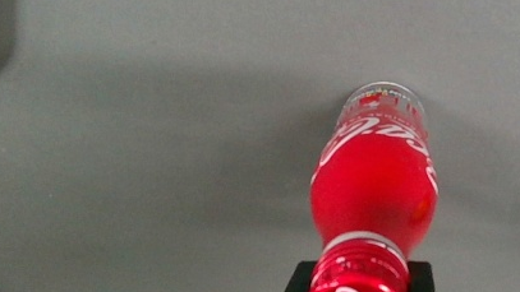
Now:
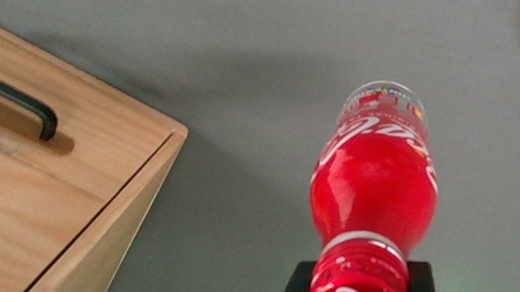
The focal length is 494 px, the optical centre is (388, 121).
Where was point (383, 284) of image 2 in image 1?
moved
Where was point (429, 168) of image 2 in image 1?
moved
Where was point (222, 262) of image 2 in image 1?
out of view
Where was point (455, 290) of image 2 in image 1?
out of view
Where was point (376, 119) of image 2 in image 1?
moved
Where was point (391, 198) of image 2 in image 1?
moved
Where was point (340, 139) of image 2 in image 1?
moved
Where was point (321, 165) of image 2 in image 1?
moved
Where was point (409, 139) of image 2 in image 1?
moved
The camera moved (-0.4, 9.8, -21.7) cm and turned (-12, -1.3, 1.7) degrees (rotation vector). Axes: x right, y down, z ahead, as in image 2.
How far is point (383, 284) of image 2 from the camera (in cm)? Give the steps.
Same point in image 1: it moved, so can't triangulate
Depth ≈ 12.1 cm
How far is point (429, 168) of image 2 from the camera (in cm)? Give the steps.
Same point in image 1: it moved, so can't triangulate
Depth ≈ 18.8 cm
